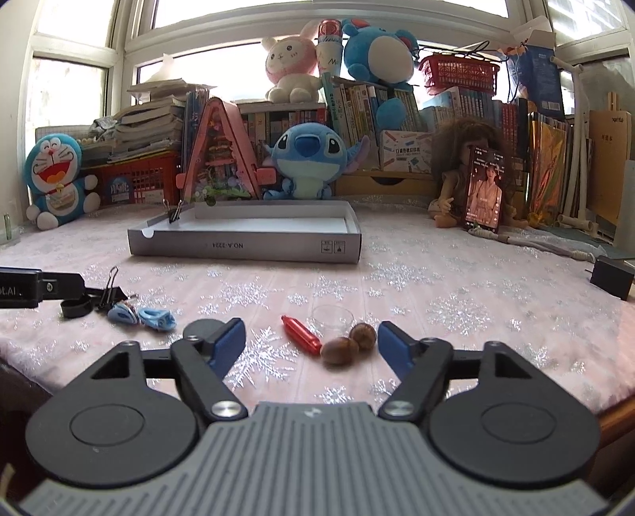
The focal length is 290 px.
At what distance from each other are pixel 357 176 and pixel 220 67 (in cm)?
59.5

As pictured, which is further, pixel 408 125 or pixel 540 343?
pixel 408 125

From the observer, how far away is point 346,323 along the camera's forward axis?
225mm

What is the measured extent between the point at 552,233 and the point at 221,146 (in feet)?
2.401

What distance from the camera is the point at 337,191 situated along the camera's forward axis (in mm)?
660

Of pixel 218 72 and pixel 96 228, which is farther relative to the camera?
pixel 218 72

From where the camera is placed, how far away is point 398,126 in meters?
0.636

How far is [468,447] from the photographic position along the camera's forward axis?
0.133 ft

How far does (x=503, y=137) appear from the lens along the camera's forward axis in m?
0.495

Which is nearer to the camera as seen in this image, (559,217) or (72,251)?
(72,251)

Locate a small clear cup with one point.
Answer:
(332, 317)

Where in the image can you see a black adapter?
(611,278)

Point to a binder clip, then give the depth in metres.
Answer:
(174,214), 0.466 metres

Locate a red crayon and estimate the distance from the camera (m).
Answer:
(301, 335), 0.198 m

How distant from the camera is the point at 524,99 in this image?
0.556 metres

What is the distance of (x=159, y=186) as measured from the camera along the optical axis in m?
0.663

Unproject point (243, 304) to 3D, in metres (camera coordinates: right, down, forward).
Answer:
(-0.060, 0.044, 0.246)

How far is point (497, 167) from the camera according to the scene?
48.1 centimetres

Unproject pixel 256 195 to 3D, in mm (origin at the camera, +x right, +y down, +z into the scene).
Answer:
(-113, -113, 577)

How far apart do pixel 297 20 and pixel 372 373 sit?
948 millimetres

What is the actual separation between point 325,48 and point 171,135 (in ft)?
1.491

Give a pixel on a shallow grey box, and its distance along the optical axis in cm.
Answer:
[246, 247], 33.7 cm
